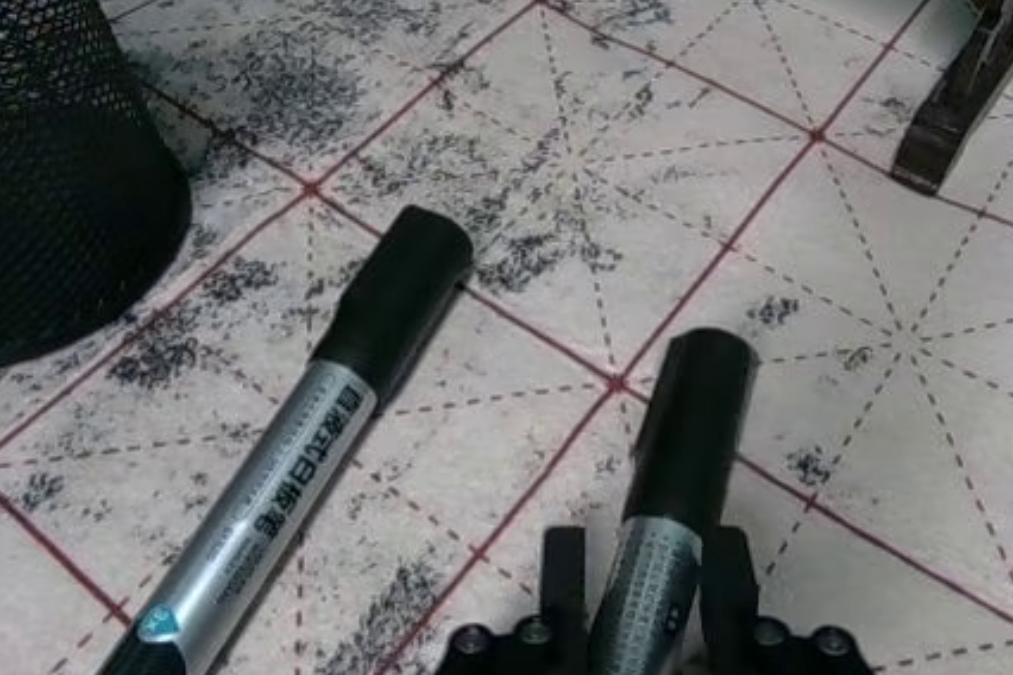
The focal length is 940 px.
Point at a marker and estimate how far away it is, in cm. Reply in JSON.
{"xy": [403, 291], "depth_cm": 21.2}
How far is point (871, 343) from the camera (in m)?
0.224
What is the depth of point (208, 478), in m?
0.199
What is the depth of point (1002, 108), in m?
0.277
